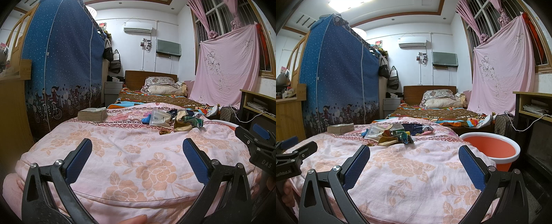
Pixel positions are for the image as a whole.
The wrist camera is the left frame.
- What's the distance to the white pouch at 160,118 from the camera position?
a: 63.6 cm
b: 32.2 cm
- b: 32.2 cm
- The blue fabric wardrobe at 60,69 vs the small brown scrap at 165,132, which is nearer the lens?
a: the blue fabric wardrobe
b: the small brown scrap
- b: the small brown scrap
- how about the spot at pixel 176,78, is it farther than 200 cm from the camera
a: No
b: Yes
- b: Yes
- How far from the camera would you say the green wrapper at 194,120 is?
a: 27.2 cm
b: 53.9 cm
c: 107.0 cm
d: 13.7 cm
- a: 27.2 cm
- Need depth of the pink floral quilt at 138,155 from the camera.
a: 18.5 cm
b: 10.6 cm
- a: 18.5 cm
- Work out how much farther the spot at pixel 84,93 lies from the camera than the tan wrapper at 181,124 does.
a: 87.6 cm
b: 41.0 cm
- a: 87.6 cm
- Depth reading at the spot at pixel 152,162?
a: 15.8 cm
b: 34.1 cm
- a: 15.8 cm
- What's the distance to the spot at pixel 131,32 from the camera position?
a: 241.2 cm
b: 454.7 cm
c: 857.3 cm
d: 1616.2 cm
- a: 241.2 cm
